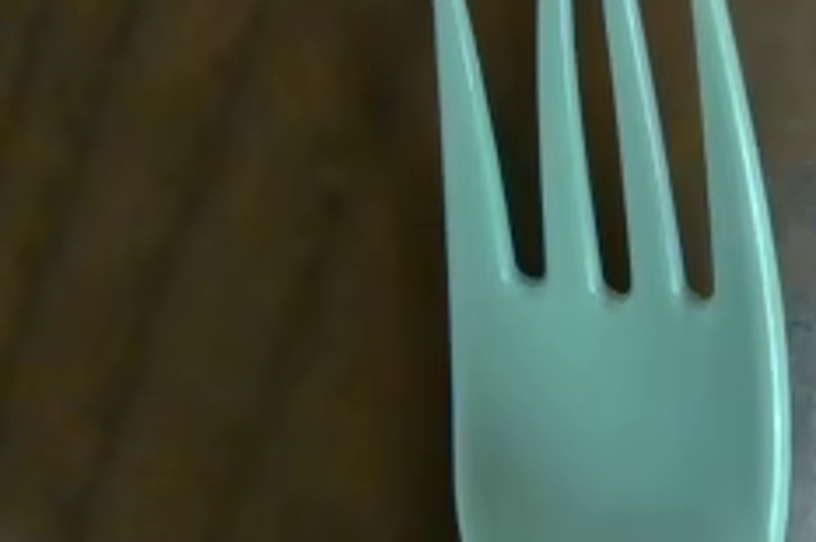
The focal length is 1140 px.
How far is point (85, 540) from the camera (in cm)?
9.2
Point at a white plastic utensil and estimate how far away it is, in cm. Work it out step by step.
Pixel: (625, 403)
Opposite edges: (458, 465), (787, 450)
Size in the image = √((787 - 458)² + (465 - 450)²) = 329 px
True size ≈ 2.4 cm
Distance = focal length × true size / size in the image = 1140 × 2.4 / 329 = 8.3 cm
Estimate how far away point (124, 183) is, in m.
0.083
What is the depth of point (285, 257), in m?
0.084
